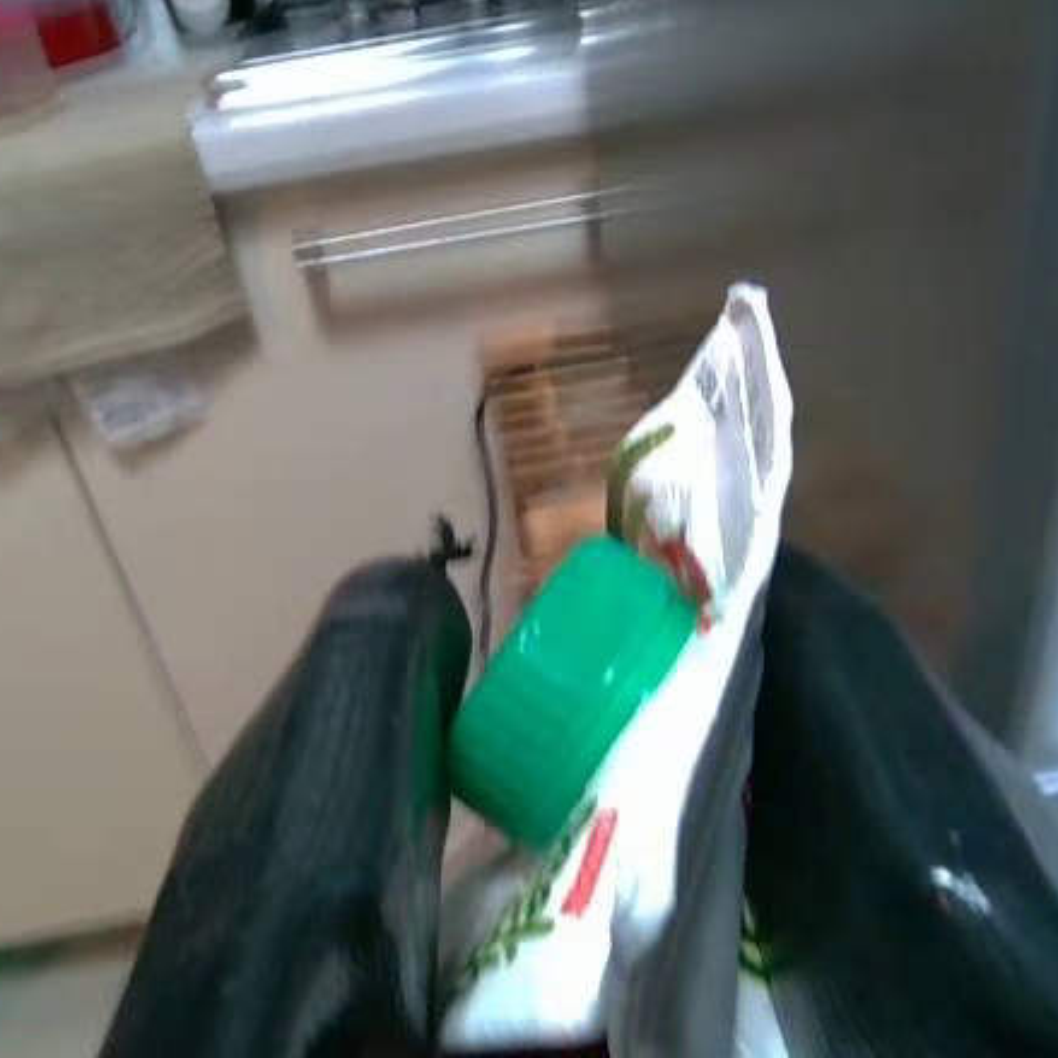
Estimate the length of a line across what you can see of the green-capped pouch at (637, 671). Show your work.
Real size: about 2.0 cm
Endpoints: (508, 658), (757, 684)
Size in pixels = sqrt((757 - 508)^2 + (684 - 658)^2) = 250 px
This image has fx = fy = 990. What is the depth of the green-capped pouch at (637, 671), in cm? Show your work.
Distance from the camera = focal length * real size / size in pixels = 990 * 2.0 / 250 = 7.9 cm
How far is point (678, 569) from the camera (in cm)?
8.9
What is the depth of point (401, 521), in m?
0.726
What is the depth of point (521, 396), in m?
0.598
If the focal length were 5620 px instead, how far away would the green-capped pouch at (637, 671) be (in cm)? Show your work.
Distance from the camera = focal length * real size / size in pixels = 5620 * 2.0 / 250 = 45.0 cm
